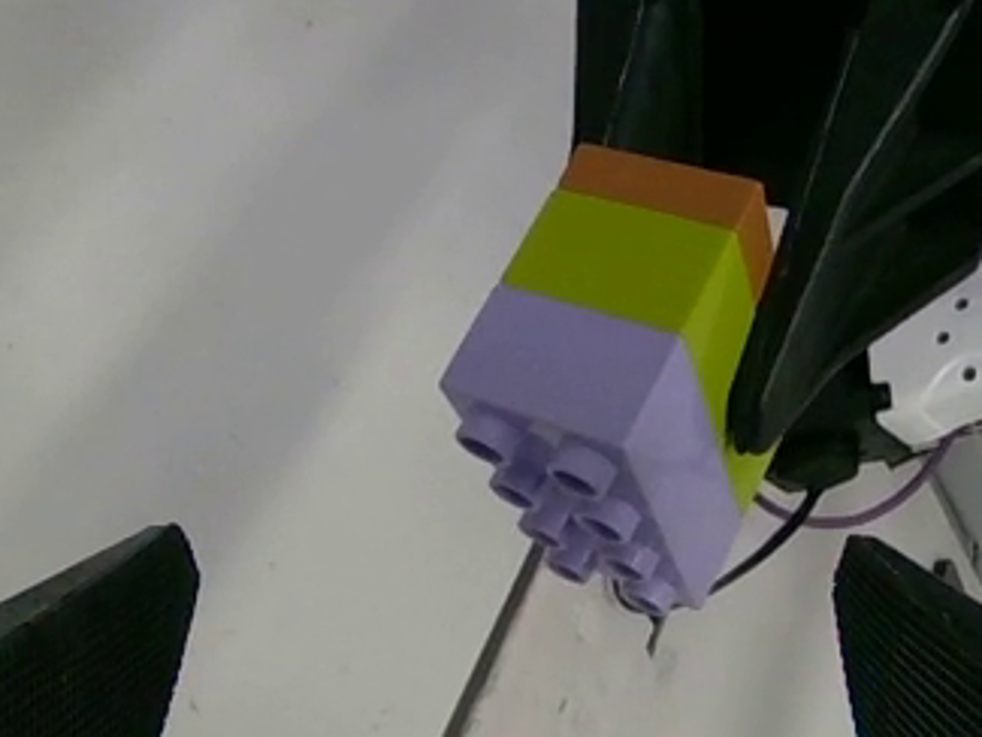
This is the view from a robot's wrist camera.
1. Which way must you shift to be aligned with the lime green brick at (642, 267): left or right?
Right
2. how far is the matte purple end brick at (581, 406) away from the gripper tips
~2.6cm
3. 10cm forward along the gripper axis — would that still leave it short of the lime green brick at (642, 267)? Answer yes or no.
No
